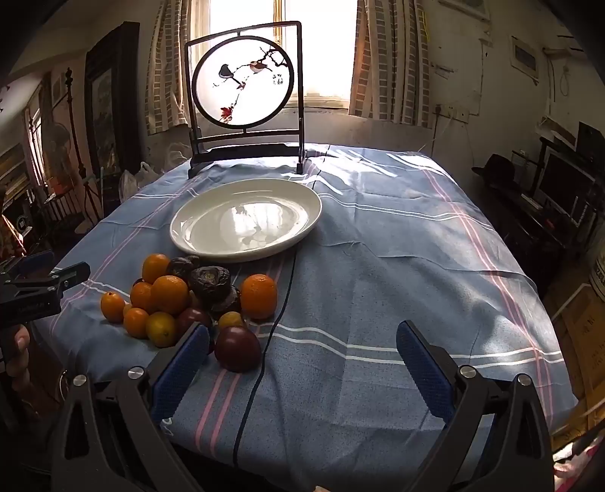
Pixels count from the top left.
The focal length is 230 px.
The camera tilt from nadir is 55°.
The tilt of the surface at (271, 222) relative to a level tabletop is 2°.
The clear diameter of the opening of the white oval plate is 25 cm.
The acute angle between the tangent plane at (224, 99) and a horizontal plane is 89°.
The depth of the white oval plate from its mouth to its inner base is 3 cm.
